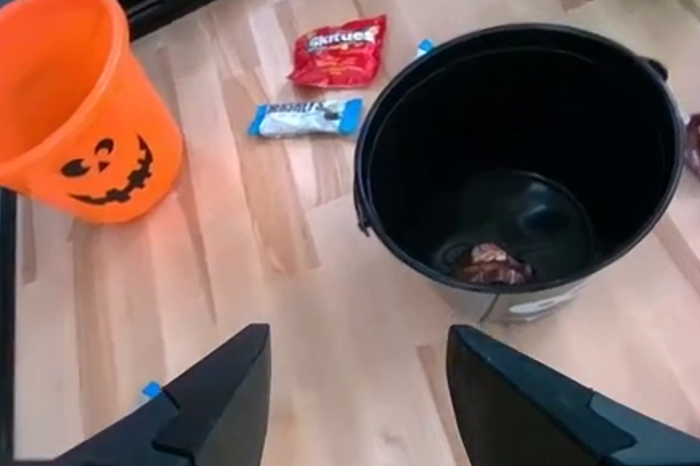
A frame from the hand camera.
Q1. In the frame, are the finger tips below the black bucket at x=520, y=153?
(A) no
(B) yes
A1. (B) yes

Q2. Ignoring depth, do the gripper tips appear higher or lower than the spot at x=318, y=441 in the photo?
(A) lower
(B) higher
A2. (B) higher

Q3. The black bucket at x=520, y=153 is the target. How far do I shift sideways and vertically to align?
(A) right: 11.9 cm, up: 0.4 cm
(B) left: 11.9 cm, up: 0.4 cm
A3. (A) right: 11.9 cm, up: 0.4 cm

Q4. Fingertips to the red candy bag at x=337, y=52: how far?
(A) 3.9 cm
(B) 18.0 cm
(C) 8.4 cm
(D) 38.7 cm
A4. (D) 38.7 cm

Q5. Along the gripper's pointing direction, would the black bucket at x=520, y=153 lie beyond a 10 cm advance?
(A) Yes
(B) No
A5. (A) Yes

